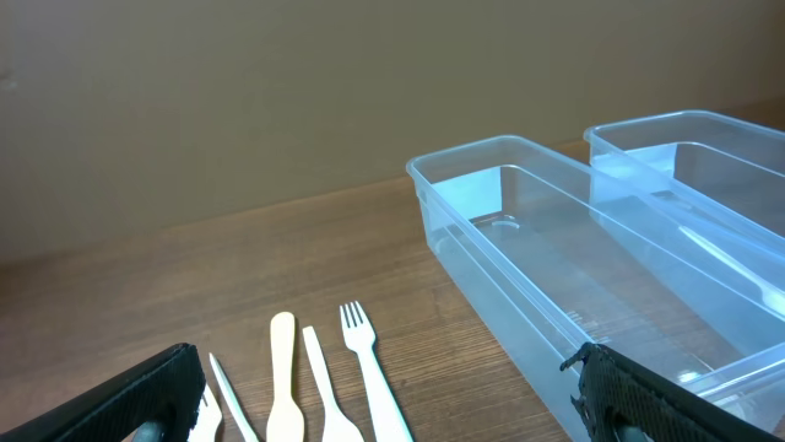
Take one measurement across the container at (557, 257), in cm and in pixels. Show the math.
True span ≈ 15.6 cm
Edge pixels: (510, 356), (682, 226)
Span in pixels = √((682 − 510)² + (356 − 226)²) = 216 px
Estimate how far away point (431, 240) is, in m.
0.435
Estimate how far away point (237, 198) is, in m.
0.607
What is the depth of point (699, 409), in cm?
6.2
